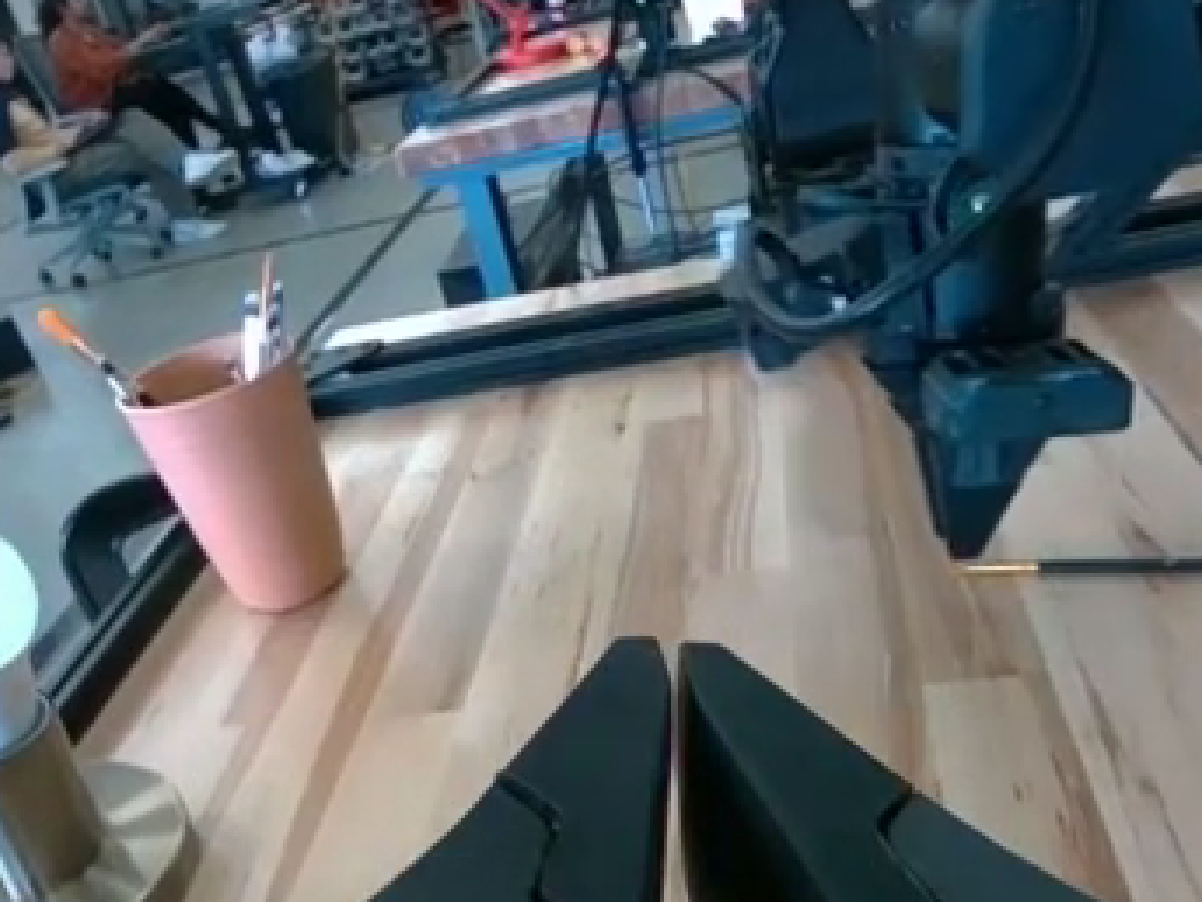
| width (the matt orange cup at pixel 225,435) (inches) | 2.8 |
| true length of the matt orange cup at pixel 225,435 (inches) | 5.4 |
| distance from camera to the matt orange cup at pixel 225,435 (inches) | 19.9 |
